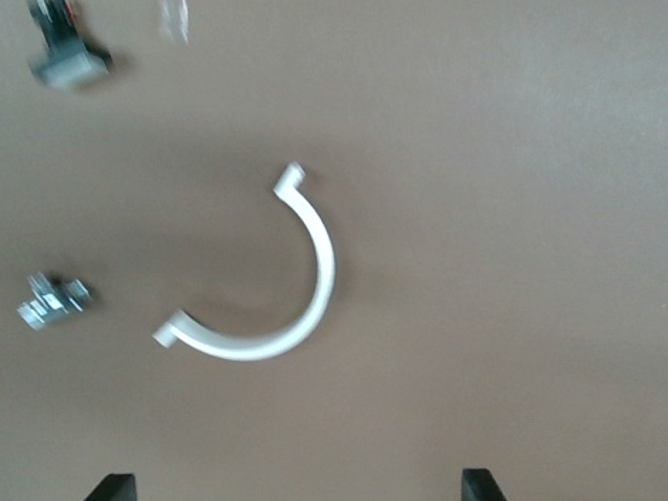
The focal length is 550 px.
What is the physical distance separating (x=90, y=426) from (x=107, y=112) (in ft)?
0.97

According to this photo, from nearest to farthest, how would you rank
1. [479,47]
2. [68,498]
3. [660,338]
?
[479,47] < [660,338] < [68,498]

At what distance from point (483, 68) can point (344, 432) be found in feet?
1.08

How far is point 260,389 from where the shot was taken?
19.45 inches

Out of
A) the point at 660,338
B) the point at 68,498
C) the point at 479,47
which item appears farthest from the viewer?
the point at 68,498

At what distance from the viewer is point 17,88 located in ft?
1.47

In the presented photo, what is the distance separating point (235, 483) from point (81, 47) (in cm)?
40.2

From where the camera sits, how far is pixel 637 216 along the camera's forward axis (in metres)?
0.42

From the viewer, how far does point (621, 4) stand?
0.39m

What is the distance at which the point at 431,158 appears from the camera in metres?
0.43

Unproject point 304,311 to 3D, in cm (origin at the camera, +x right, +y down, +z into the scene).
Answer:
(-2.5, 5.3, 47.2)

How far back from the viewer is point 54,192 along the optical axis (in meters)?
0.47

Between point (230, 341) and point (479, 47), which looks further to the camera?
point (230, 341)

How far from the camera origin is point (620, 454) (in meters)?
0.48

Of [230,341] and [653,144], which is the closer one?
[653,144]

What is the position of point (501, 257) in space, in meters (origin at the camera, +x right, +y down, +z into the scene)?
(0.135, 0.006, 0.443)

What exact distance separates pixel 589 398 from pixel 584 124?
0.23m

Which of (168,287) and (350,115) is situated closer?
(350,115)

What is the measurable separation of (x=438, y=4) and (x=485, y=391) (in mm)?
313

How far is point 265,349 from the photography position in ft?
1.52

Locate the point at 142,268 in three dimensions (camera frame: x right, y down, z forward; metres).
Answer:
(-0.165, 0.016, 0.476)

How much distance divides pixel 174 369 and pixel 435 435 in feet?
0.80

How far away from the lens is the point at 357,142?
43.3 centimetres
